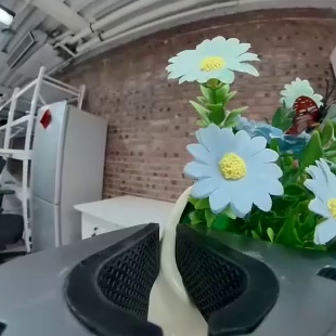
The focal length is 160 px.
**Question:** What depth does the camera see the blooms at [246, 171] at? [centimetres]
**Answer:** It's about 10.2 cm away.

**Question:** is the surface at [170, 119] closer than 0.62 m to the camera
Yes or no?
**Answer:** no

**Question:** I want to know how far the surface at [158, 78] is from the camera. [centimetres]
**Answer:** It's about 143.9 cm away.

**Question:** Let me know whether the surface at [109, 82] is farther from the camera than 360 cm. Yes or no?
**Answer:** no

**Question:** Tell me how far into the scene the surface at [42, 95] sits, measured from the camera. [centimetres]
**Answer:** Roughly 162.8 cm from the viewpoint.

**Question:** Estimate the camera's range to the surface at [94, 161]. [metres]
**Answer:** I'd estimate 1.518 m.

